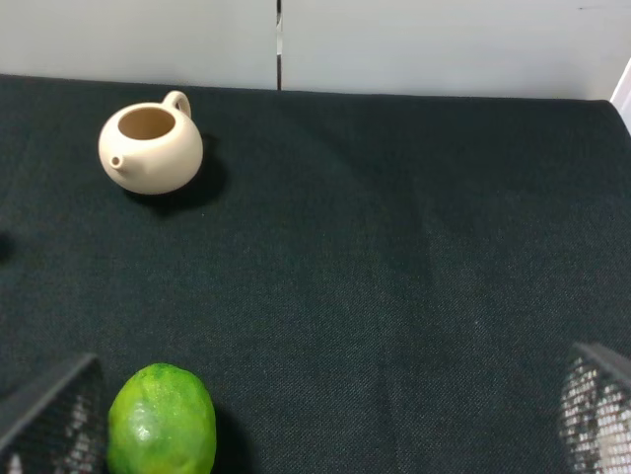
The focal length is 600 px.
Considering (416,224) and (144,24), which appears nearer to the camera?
(416,224)

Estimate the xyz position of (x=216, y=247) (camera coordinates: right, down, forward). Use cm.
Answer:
(-8.2, 0.8, 48.8)

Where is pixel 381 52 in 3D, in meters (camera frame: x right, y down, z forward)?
(0.066, -0.191, 0.625)

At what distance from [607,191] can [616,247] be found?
72 millimetres

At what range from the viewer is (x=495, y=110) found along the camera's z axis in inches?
25.23

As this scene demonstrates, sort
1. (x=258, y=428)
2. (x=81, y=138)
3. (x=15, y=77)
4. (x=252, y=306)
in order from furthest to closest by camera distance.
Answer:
(x=15, y=77), (x=81, y=138), (x=252, y=306), (x=258, y=428)

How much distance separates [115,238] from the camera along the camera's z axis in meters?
0.49

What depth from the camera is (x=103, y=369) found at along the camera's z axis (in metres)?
0.41

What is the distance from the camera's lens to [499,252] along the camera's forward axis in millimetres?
498

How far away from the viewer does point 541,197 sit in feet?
1.79

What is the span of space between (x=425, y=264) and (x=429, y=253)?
0.01m

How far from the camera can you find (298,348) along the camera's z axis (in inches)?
16.73

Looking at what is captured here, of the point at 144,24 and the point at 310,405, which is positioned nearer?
the point at 310,405

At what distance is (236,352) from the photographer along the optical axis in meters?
0.42

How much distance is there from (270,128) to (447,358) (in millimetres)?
297

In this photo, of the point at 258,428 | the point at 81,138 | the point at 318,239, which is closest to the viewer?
the point at 258,428

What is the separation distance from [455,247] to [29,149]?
39.6cm

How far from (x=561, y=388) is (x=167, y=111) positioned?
37.8 cm

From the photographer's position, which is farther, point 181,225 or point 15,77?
point 15,77

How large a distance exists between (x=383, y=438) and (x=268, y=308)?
126 mm

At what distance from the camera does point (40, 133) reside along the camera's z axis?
0.58 m

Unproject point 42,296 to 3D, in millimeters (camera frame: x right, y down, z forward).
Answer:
(-203, 44, 448)

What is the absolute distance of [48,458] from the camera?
8.9 cm
